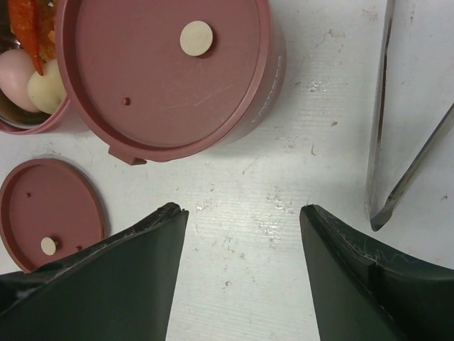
### To find the round maroon steel-lined lunch-box tier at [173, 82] in the image after spotting the pinkish egg at [14, 67], should I look left or right? Format: JSON
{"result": "right"}

### If you stood in front of the camera looking at it, would the pinkish egg at [14, 67] be on your left? Format: JSON
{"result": "no"}

